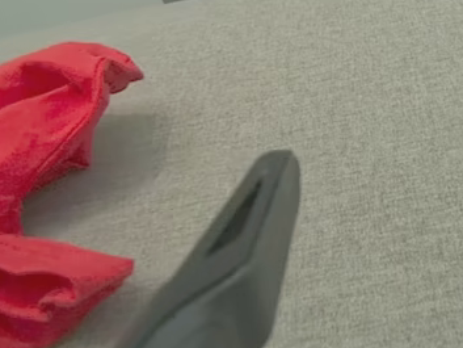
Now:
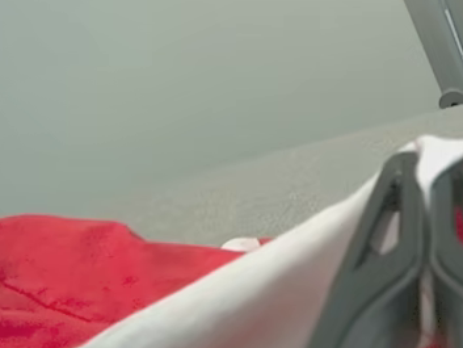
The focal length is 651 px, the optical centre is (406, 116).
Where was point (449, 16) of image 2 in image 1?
out of view
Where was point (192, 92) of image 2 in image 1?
out of view
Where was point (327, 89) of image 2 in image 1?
out of view
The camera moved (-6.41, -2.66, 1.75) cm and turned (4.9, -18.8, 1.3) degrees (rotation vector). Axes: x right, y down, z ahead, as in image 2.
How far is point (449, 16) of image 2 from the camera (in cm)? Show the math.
In image 1: out of view, so can't triangulate
Depth ~ 73.3 cm
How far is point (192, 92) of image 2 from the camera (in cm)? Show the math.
In image 1: out of view, so can't triangulate
Depth ~ 82.8 cm
